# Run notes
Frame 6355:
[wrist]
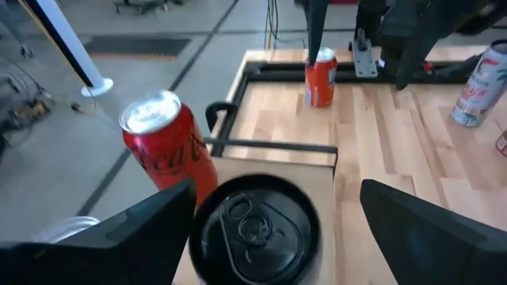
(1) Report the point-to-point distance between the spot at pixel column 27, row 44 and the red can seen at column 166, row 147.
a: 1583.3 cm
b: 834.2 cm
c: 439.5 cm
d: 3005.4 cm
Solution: c
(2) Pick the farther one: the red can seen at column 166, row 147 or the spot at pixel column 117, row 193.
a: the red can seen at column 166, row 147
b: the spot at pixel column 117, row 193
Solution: b
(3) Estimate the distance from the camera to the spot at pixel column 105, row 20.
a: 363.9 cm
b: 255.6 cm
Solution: a
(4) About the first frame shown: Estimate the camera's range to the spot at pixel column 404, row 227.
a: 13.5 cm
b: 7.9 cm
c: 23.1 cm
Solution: b
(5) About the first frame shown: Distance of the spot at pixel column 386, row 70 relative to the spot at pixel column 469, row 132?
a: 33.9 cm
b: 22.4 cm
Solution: b
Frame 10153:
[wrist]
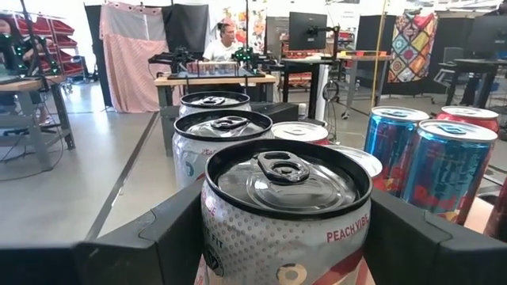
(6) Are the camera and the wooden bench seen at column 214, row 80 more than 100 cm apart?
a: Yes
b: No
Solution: a
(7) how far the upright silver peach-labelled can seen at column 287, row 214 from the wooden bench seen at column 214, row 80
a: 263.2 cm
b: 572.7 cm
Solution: a
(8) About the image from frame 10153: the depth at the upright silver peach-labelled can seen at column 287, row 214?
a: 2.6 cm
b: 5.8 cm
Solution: b
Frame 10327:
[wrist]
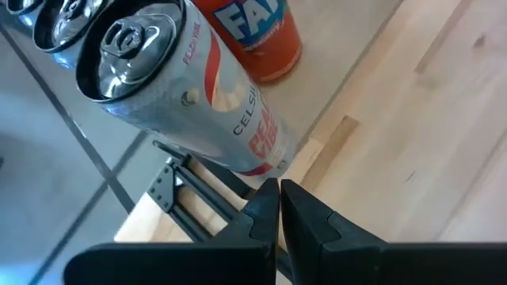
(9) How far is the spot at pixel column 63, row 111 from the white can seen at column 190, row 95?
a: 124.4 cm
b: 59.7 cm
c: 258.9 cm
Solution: c
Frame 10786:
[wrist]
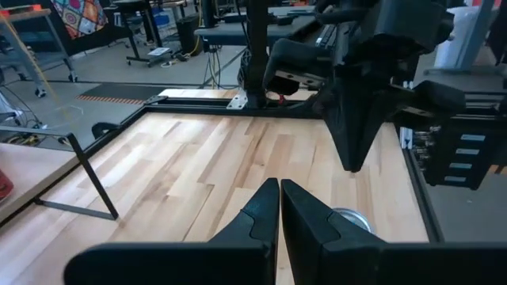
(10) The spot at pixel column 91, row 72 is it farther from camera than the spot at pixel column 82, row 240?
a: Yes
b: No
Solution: a
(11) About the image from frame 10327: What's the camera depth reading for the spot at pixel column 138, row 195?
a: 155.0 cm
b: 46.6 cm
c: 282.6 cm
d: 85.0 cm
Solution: a
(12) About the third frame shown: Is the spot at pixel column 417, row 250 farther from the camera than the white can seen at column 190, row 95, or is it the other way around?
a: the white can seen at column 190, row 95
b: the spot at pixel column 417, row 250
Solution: a
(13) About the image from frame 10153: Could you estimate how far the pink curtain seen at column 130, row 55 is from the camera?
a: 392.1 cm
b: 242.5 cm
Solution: a
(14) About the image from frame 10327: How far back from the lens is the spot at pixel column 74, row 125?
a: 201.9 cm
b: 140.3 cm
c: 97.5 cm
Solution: a
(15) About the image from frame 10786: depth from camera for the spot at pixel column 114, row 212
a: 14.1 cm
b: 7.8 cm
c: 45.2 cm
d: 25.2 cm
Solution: c
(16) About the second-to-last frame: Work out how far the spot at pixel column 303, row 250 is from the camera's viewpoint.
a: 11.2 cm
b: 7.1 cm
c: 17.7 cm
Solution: b
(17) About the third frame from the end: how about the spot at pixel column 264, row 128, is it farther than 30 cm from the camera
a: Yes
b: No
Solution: b
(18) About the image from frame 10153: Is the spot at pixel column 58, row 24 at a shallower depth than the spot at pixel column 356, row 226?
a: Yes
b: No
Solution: b
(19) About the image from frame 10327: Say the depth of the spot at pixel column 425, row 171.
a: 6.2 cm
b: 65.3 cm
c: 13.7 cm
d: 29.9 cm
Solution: d
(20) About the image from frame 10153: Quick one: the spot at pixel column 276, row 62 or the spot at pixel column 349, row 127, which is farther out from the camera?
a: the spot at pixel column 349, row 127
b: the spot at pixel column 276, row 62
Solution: a
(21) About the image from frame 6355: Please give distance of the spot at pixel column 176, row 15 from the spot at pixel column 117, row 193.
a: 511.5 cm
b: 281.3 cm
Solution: b
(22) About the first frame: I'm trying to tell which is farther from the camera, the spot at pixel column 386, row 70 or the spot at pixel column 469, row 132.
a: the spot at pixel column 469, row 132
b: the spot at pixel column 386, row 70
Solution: b
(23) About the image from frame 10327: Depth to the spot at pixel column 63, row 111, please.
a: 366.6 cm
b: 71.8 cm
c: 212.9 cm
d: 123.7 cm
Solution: c
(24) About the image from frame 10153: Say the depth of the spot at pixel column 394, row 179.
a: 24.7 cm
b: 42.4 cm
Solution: a
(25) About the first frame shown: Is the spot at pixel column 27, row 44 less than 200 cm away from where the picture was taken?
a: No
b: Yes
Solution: a
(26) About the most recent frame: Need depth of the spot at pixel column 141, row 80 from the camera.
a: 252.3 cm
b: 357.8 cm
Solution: b
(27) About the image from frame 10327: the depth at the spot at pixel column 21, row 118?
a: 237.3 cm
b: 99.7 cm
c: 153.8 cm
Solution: a
